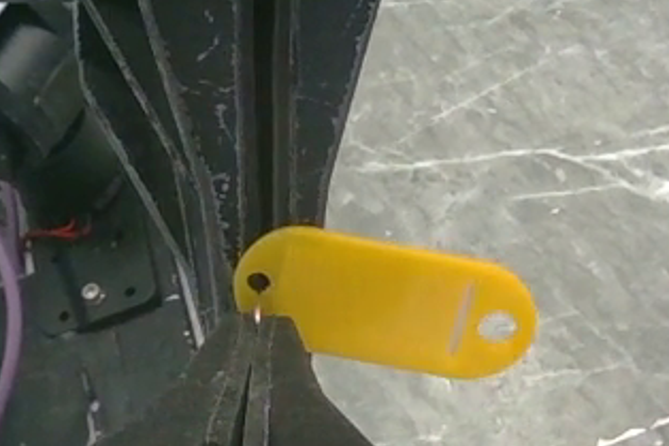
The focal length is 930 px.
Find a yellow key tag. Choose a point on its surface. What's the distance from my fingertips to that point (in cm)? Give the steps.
Where the fingertips would meet: at (255, 336), depth ≈ 14.9 cm
Yellow key tag: at (397, 308), depth ≈ 14.6 cm
Ahead = object depth - fingertip depth = 14.6 - 14.9 = -0.3 cm
Right of the fingertips ≈ 2.2 cm
Down from the fingertips ≈ -0.5 cm
Straight-line distance = √(ahead² + right² + down²) = √((-0.3)² + 2.2² + (-0.5)²) = 2.3 cm
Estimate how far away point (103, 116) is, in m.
0.187
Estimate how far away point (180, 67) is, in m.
0.138
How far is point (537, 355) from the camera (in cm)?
45.4
